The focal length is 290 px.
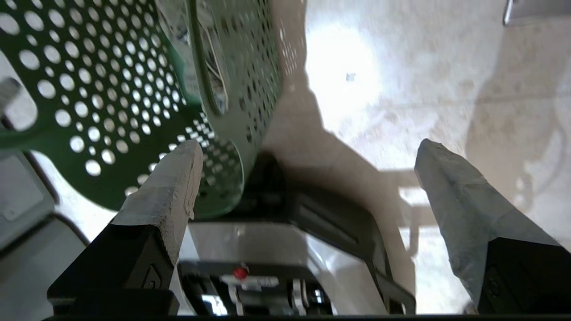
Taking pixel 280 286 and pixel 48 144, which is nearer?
pixel 48 144

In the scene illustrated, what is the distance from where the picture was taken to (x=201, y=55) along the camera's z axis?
21.7 cm

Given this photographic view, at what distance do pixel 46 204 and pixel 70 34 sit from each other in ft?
2.514

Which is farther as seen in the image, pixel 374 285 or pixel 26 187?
pixel 26 187

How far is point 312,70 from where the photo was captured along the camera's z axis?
556 millimetres

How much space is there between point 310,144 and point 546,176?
18.64 inches

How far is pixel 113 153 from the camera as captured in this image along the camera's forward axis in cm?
46.3

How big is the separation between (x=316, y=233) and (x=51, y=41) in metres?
0.449

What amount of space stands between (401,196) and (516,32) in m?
0.367

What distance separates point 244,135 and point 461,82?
0.419 meters

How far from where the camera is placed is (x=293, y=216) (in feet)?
1.449

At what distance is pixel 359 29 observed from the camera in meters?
0.500

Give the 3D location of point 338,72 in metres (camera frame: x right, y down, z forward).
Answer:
(0.103, -0.170, 0.546)

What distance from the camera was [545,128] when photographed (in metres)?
0.515

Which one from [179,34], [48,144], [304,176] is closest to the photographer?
[48,144]

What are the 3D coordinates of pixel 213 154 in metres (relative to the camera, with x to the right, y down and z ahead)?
(-0.123, -0.011, 0.492)

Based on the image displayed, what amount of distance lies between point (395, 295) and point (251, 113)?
0.440 m

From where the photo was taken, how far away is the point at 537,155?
1.777 ft

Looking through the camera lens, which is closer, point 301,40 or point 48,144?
point 48,144

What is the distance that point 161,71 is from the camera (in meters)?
0.560

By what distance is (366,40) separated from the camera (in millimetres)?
507

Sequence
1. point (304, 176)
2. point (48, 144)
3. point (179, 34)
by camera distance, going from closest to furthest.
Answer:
1. point (48, 144)
2. point (179, 34)
3. point (304, 176)

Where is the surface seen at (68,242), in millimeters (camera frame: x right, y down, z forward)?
(-760, 285, 1005)
